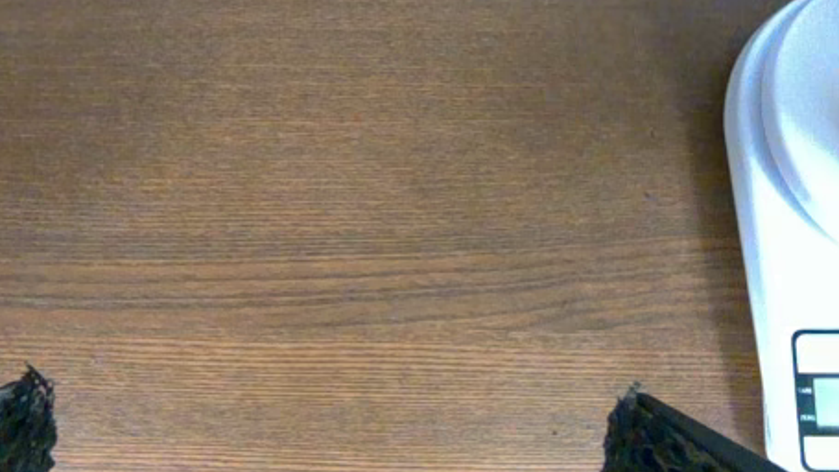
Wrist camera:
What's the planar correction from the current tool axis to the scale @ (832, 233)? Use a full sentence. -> The sideways and vertical offset from the gripper's axis to the scale @ (832, 233) is 20.1 centimetres right and 4.3 centimetres down.
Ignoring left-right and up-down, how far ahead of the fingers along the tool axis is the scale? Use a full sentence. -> Depth-wise, along the approach, the scale lies in front of the fingers by 14.2 centimetres.
